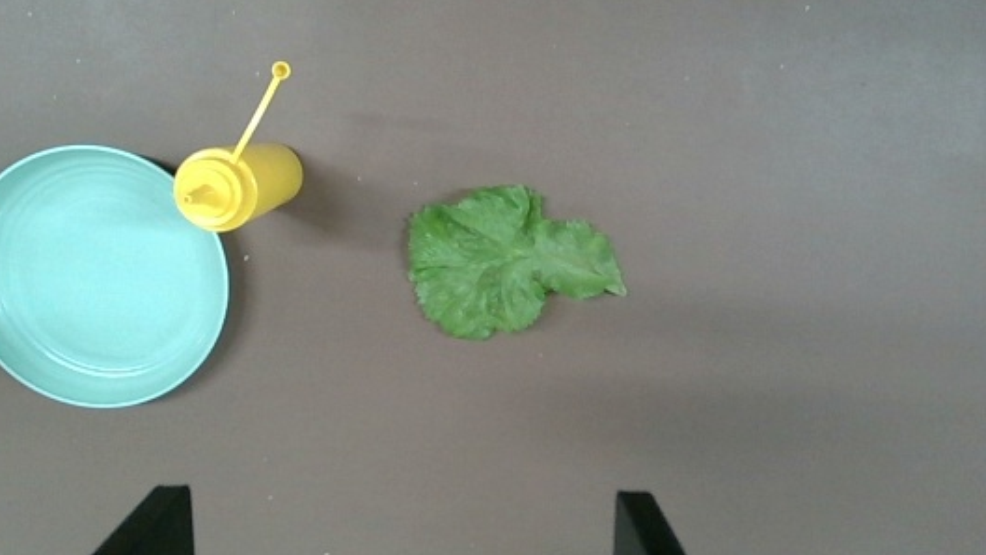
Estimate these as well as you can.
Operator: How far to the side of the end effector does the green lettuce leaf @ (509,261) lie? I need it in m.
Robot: right: 0.054
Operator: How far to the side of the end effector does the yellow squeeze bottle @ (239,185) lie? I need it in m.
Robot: left: 0.107
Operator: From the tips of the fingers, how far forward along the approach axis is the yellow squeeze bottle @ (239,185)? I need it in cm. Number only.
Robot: 24.2
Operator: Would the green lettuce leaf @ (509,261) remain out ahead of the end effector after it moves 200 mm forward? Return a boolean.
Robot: true
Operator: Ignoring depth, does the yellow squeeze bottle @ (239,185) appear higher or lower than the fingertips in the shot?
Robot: higher
